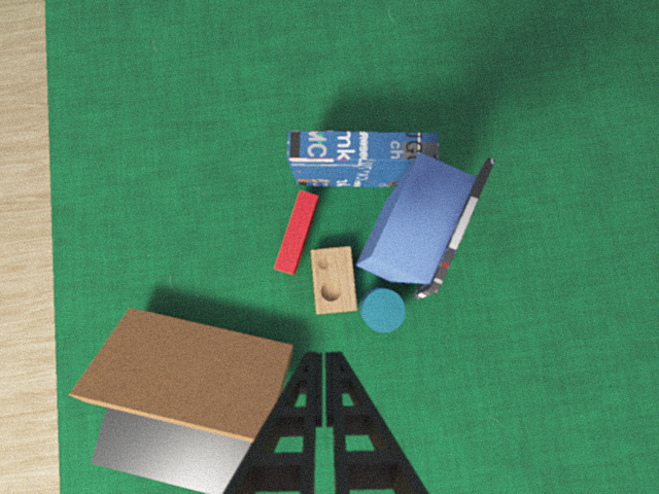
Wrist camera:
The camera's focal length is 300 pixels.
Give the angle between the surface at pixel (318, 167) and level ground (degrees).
About 90°
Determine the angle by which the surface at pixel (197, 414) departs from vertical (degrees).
About 56°
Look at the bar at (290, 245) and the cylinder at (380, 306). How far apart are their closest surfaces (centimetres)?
About 8 cm
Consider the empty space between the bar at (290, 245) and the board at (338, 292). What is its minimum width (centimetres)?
About 1 cm
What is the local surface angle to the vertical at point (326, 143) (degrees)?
About 90°
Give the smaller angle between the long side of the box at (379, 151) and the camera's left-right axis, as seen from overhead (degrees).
About 1°
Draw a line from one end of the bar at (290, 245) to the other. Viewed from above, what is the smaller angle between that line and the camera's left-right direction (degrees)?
About 73°
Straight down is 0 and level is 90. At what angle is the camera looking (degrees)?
About 6°
